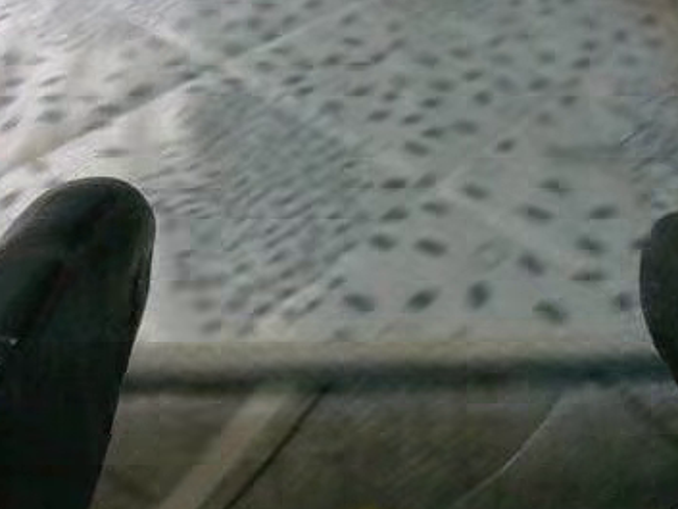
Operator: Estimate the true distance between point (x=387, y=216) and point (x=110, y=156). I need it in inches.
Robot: ~3.7 in.
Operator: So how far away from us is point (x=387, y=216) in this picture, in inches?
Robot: ~9.4 in.
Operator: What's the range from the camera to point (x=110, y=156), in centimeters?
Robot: ~25.6 cm.
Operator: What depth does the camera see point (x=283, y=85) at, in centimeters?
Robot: ~28.8 cm.
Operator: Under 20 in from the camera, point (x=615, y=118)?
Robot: Yes.
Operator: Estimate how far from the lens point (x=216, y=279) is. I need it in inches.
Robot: ~8.6 in.
